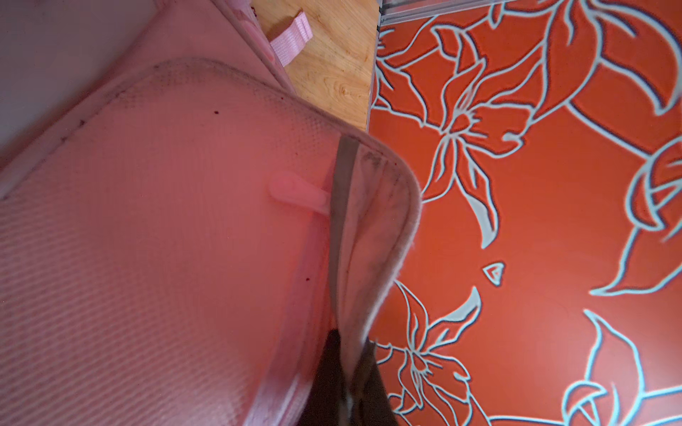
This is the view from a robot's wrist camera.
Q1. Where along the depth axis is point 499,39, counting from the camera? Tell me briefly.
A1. Roughly 39.7 cm.

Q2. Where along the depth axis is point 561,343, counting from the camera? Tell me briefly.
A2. Roughly 39.3 cm.

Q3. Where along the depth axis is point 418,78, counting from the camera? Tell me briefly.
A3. Roughly 47.4 cm.

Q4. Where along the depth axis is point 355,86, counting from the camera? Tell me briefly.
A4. Roughly 39.9 cm.

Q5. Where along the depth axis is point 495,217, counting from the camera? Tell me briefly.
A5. Roughly 42.6 cm.

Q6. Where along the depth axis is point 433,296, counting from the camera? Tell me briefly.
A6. Roughly 50.3 cm.

